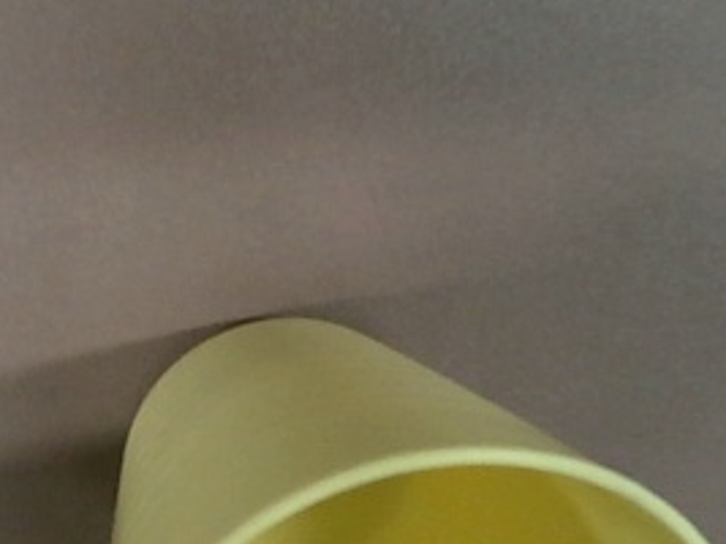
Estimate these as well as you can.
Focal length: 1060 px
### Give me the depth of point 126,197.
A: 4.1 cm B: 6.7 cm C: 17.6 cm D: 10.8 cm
C

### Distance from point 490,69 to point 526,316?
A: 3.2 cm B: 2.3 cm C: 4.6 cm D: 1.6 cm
C

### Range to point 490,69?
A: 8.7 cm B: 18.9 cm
B

